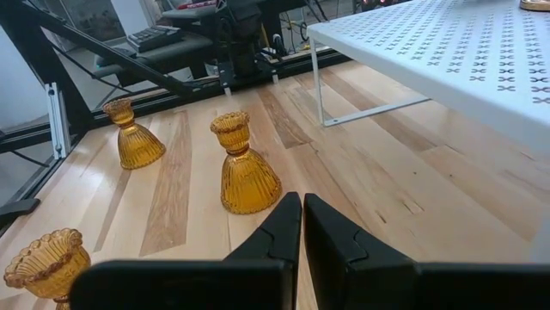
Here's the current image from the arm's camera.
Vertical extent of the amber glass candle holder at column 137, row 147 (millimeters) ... 82
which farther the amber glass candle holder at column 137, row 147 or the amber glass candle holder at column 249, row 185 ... amber glass candle holder at column 137, row 147
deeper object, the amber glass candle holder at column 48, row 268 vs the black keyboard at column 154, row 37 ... black keyboard
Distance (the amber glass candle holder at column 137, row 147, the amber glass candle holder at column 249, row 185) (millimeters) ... 220
